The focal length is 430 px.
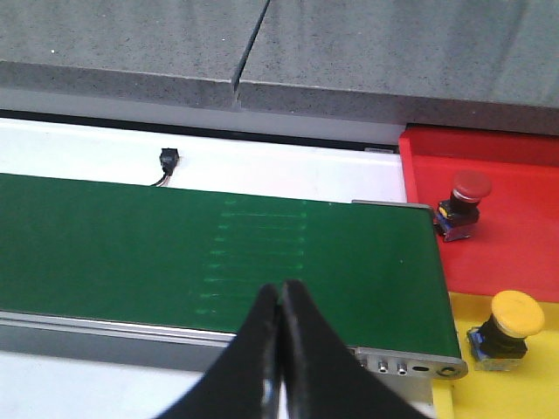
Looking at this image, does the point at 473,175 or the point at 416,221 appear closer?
the point at 416,221

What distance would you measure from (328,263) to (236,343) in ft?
0.951

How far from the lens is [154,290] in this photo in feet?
1.138

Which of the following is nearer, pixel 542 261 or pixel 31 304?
pixel 31 304

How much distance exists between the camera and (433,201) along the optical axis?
519mm

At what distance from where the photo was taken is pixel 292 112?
1.797 ft

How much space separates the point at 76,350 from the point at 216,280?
0.132 metres

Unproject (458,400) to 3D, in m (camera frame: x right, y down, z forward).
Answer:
(0.149, 0.165, 0.357)

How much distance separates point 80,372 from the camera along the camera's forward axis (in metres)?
0.369

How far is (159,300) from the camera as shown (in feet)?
1.115

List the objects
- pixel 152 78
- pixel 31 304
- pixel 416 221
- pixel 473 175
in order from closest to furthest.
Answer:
pixel 31 304 → pixel 416 221 → pixel 473 175 → pixel 152 78

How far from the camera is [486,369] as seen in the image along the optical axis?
14.68 inches

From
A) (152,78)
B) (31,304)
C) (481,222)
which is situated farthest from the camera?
(152,78)

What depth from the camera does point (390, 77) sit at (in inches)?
21.32

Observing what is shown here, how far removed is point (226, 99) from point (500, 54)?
1.244 ft

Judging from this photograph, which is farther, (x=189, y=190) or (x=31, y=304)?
(x=189, y=190)

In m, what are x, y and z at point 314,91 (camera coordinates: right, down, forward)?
(0.046, -0.131, 0.523)

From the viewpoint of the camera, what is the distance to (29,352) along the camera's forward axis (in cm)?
37.5

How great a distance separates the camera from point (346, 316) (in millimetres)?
334

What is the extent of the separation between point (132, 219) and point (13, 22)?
0.437 m

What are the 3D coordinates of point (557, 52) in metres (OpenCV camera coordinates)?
(0.390, -0.203, 0.601)

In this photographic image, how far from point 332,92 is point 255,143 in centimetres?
13.1

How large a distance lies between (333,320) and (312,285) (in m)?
0.034
